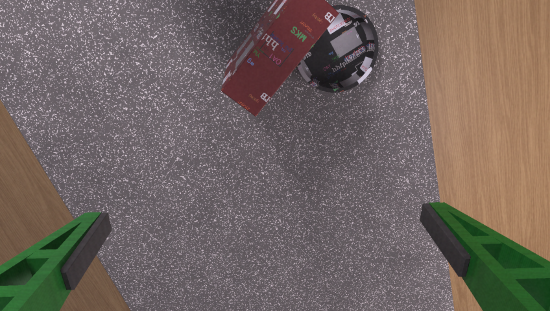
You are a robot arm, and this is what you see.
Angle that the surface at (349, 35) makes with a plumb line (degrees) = 90
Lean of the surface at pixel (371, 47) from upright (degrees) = 11
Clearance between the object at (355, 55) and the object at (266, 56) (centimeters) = 0.5
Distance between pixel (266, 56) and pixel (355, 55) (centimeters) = 19.7
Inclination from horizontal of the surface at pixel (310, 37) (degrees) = 0
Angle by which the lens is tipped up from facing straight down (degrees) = 23
